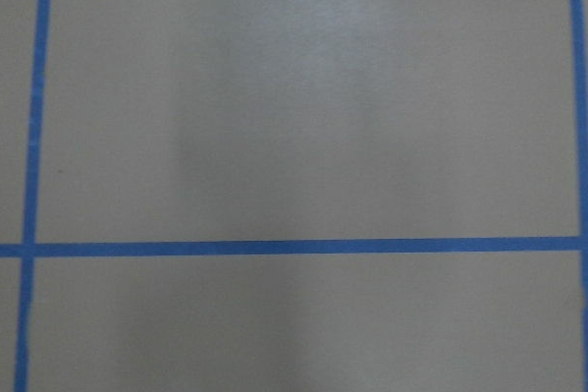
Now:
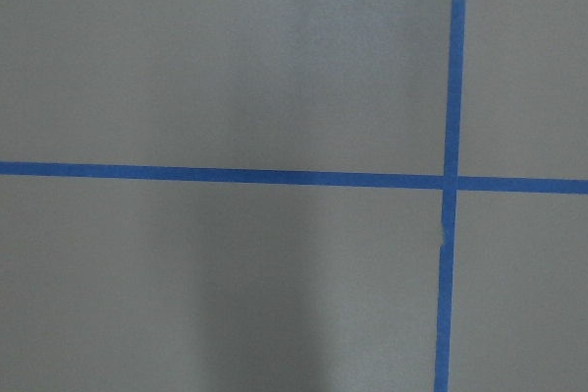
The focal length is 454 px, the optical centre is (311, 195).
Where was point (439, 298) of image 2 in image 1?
[587, 362]
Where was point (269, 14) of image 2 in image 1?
[393, 83]
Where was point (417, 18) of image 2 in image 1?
[539, 83]
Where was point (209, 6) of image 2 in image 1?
[332, 77]
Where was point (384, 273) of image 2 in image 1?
[530, 340]
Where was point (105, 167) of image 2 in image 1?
[230, 244]
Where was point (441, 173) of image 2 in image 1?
[577, 234]
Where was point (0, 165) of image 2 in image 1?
[113, 247]
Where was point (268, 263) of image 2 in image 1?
[409, 337]
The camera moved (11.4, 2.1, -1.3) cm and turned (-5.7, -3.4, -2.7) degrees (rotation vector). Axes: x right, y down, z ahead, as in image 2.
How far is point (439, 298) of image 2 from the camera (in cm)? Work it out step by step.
Same point in image 1: (587, 362)
Lens distortion: small
Corrected for the turn = (587, 362) rotated by (5.7, 3.4, 2.7) degrees = (608, 331)
Disparity in x = 608 - 439 = 169 px
Pixels from centre = 608 - 311 = 297 px
Depth = (focal length * move right - pixels from centre * move ahead) / disparity = (454 * 11.4 - 297 * (-1.3)) / 169 = (5175.6 - (-386.1)) / 169 = 5561.7 / 169 = 32.9 cm
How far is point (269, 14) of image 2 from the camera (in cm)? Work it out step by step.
Same point in image 1: (393, 83)
Lens distortion: small
Corrected for the turn = (393, 83) rotated by (5.7, 3.4, 2.7) degrees = (431, 37)
Disparity in x = 431 - 269 = 162 px
Pixels from centre = 431 - 311 = 120 px
Depth = (focal length * move right - pixels from centre * move ahead) / disparity = (454 * 11.4 - 120 * (-1.3)) / 162 = (5175.6 - (-156)) / 162 = 5331.6 / 162 = 32.9 cm
